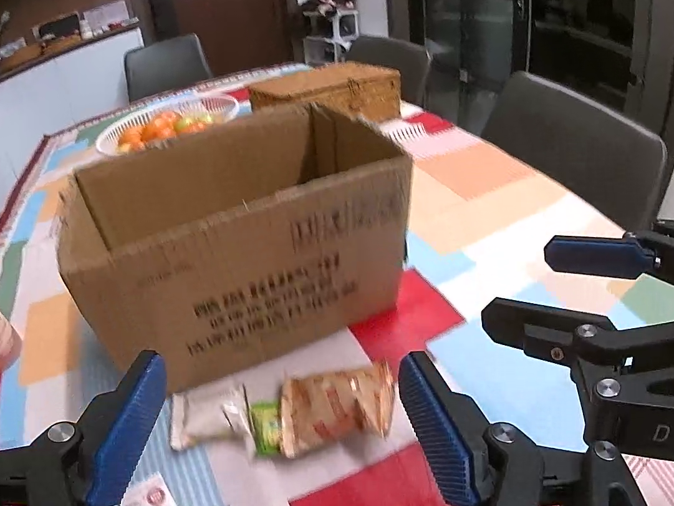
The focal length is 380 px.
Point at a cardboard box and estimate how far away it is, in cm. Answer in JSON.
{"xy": [226, 247], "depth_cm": 21.7}
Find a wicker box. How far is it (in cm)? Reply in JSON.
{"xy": [357, 90], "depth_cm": 60.1}
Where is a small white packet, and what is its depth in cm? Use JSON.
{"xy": [216, 413], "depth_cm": 24.7}
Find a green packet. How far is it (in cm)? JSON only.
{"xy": [264, 413], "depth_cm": 25.9}
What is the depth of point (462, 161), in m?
0.527
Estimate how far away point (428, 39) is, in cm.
167.0
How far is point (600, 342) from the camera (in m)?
0.075
